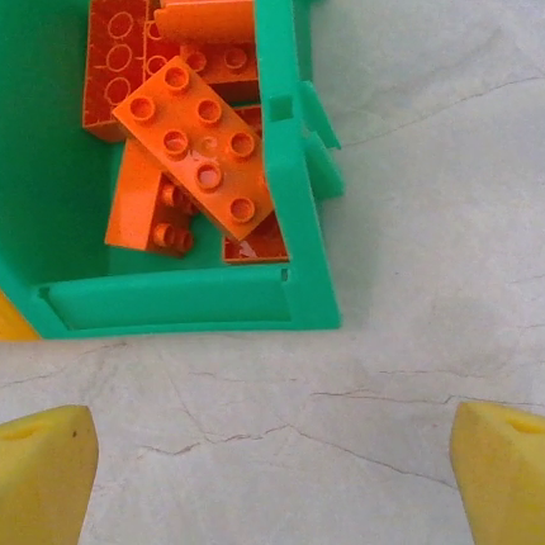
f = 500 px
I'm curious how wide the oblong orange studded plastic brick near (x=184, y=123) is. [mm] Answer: about 30 millimetres
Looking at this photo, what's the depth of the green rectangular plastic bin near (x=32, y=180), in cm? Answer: about 18.4 centimetres
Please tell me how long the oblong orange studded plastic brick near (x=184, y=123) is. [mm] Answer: about 62 millimetres
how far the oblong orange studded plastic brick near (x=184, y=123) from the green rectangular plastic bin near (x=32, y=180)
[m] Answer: about 0.063 metres
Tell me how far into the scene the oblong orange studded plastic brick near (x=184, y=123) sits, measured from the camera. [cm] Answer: about 17.1 centimetres
